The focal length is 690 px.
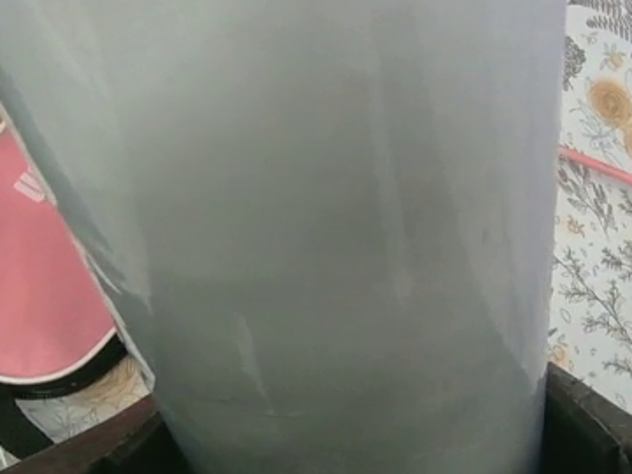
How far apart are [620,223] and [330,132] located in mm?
472

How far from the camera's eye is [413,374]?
7.9cm

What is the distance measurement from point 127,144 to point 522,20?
0.125ft

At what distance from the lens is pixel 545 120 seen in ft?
0.239

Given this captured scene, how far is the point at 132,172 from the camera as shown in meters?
0.066

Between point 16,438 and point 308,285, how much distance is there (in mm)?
292

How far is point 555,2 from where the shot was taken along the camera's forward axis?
69mm

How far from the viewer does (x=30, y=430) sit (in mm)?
315

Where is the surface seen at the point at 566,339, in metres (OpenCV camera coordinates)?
(0.164, 0.067, 0.435)

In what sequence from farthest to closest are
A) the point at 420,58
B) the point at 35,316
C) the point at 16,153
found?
the point at 16,153 → the point at 35,316 → the point at 420,58

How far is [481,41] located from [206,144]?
0.026m

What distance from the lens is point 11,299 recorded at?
0.340m

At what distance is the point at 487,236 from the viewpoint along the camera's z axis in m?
0.072

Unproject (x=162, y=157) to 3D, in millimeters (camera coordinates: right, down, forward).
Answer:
(-14, -7, 64)

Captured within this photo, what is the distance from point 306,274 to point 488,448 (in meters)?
0.043

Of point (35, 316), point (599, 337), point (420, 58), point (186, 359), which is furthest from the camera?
point (599, 337)

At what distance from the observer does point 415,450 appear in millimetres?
86

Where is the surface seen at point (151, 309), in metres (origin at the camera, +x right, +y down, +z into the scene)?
(-0.018, 0.008, 0.078)

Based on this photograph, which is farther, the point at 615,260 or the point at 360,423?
the point at 615,260

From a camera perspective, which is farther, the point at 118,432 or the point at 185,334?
the point at 118,432

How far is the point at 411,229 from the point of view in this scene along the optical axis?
0.224 ft

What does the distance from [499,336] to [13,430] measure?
292 mm

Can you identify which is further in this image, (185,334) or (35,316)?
(35,316)
